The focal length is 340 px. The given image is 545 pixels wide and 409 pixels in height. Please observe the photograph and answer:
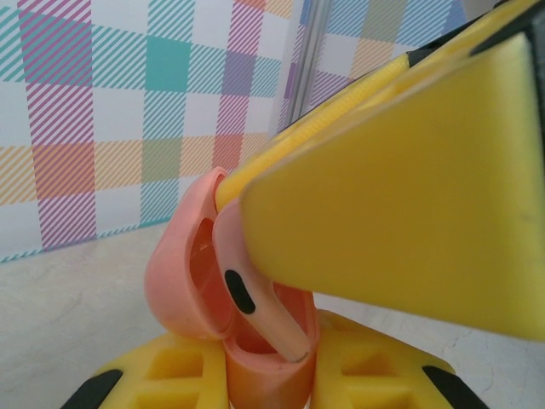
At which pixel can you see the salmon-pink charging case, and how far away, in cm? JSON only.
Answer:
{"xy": [183, 273], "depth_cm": 5.8}

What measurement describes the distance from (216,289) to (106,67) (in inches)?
21.84

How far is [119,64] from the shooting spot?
52.9 cm

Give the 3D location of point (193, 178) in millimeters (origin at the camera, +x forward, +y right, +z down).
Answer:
(742, -164, -60)

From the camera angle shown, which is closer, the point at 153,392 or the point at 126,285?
the point at 153,392

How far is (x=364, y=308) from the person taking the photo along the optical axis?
1.832 ft

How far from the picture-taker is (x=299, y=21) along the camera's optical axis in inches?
31.18

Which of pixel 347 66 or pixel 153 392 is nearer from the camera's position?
pixel 153 392

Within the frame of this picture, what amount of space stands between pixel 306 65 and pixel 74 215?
62.7 cm

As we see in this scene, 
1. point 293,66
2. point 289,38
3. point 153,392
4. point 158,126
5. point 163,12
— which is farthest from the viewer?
point 293,66

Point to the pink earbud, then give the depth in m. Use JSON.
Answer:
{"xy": [248, 294], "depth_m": 0.057}

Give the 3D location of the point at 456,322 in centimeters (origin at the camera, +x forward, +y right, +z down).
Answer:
(3.9, 2.2, 1.4)

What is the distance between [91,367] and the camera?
368 millimetres

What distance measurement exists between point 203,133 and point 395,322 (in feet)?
1.695

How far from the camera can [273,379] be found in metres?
0.063

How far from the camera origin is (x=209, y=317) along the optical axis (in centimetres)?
6.2

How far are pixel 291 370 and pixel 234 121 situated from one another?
74.2cm

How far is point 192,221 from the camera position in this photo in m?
0.071

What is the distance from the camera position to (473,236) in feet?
0.118
